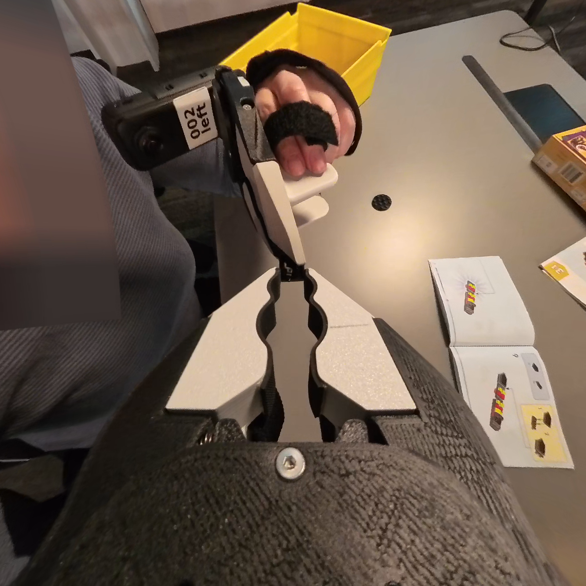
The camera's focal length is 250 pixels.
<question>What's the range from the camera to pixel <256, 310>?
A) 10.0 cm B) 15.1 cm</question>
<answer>A</answer>
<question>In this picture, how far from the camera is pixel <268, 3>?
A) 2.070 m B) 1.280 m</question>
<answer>A</answer>
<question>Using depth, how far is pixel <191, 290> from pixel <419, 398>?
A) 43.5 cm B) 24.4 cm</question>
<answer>A</answer>
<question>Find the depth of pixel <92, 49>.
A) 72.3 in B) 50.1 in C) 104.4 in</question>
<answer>A</answer>
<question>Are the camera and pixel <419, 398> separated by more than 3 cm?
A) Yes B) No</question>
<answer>A</answer>
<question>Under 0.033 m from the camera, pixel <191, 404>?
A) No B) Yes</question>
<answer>A</answer>
